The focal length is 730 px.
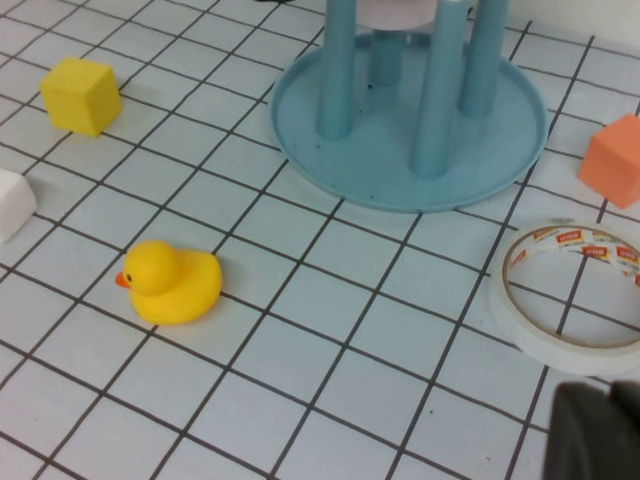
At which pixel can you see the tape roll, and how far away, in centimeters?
(582, 294), 35.8 centimeters

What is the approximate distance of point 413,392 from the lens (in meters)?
0.325

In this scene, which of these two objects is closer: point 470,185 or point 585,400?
point 585,400

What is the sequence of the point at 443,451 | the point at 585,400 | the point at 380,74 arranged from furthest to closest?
the point at 380,74
the point at 443,451
the point at 585,400

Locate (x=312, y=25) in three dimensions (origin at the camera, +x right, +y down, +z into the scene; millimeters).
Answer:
(-5, -148, 504)

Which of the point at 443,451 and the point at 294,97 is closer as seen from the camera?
the point at 443,451

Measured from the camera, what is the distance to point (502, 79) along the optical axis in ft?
1.473

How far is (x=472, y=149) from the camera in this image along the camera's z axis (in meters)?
0.413

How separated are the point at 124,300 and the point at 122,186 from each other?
0.079 meters

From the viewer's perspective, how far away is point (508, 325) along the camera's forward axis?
0.340 m

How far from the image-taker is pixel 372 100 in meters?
0.440

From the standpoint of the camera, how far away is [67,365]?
33.2 centimetres

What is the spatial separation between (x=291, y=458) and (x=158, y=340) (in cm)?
8.5

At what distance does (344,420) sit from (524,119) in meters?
0.215

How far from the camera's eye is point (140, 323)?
346 millimetres

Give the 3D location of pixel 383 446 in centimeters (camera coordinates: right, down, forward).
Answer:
(2.7, 8.7, 30.9)

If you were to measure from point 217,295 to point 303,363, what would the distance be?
53 mm

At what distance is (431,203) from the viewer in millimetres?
389
